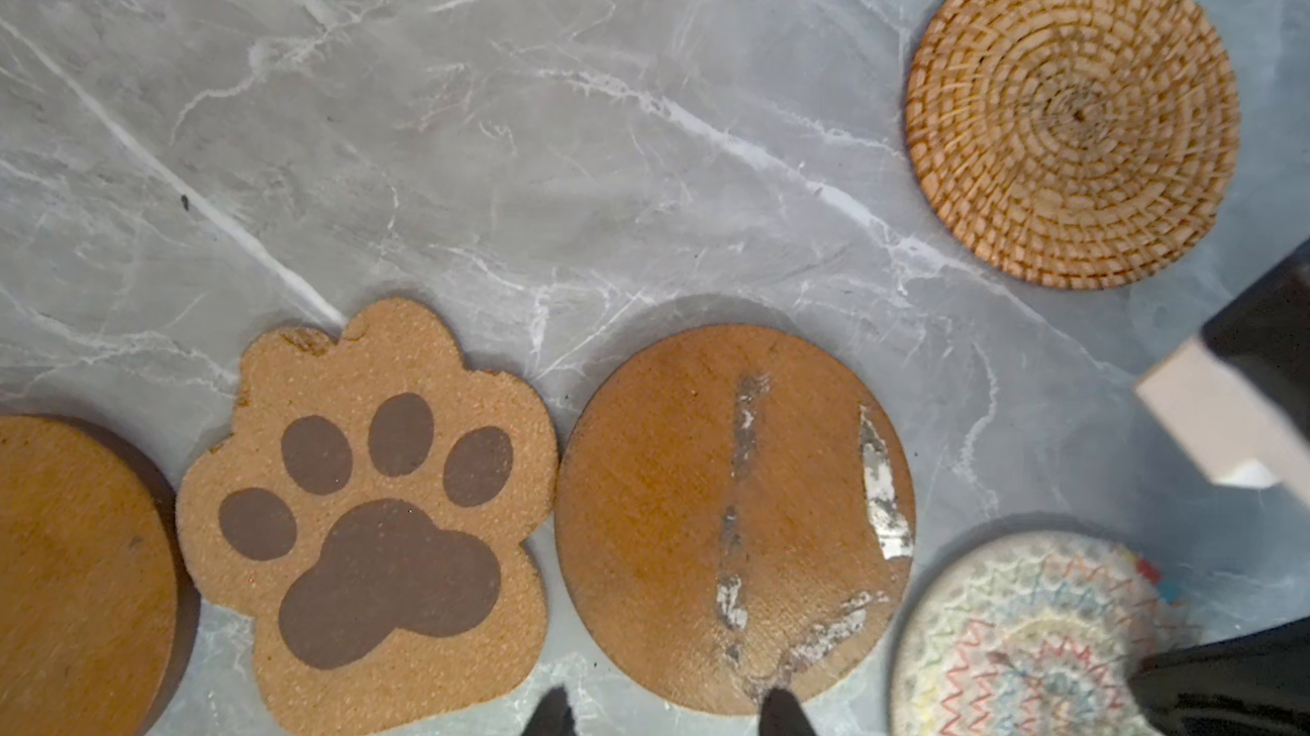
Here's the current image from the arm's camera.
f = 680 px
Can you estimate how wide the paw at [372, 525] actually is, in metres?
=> 0.115 metres
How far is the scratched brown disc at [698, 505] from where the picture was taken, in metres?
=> 0.206 metres
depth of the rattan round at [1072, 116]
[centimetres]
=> 22.3 centimetres
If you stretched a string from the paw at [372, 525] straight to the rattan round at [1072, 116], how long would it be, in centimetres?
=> 25.5 centimetres
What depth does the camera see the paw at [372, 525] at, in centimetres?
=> 20.9 centimetres
